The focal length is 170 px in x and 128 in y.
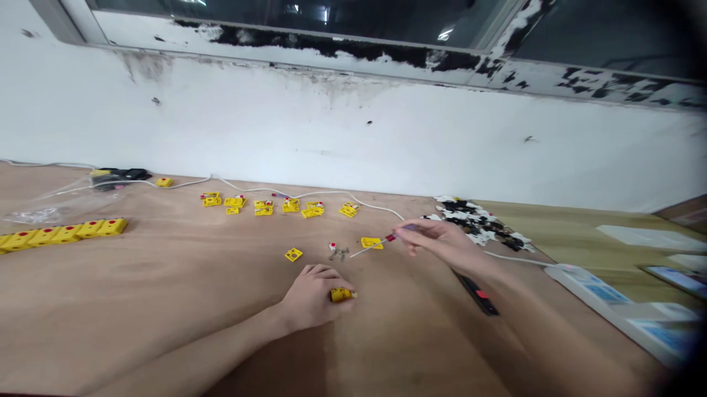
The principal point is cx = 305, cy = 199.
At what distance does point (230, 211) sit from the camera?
508 millimetres

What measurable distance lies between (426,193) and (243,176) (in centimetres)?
69.5

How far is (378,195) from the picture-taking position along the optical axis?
65.3 centimetres

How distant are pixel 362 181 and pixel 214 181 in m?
0.538

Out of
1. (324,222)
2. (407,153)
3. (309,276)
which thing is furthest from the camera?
(407,153)

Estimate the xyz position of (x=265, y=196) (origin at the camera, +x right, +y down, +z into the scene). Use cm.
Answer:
(-13.2, -1.1, 57.6)

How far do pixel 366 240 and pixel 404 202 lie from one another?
11.69 inches

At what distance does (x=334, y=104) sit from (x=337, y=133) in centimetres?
9.6

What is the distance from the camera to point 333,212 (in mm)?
533

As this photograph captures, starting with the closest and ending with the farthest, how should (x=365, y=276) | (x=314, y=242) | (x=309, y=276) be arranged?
(x=309, y=276), (x=365, y=276), (x=314, y=242)

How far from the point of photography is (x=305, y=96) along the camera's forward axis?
0.437 m

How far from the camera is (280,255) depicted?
39.8cm

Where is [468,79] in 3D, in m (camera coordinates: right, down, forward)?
(0.400, -0.387, 0.430)

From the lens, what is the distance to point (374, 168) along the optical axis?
0.597 metres

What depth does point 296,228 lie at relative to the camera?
473mm

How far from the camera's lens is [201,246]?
1.315ft

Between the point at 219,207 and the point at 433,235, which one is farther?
the point at 219,207

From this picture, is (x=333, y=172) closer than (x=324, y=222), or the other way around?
(x=324, y=222)

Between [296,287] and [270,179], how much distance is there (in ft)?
1.502

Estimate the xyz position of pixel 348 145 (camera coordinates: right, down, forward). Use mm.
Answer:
(134, -220, 538)

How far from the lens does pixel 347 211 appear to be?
53.4cm

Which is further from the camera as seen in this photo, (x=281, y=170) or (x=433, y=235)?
(x=281, y=170)

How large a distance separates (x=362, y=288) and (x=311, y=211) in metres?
0.273
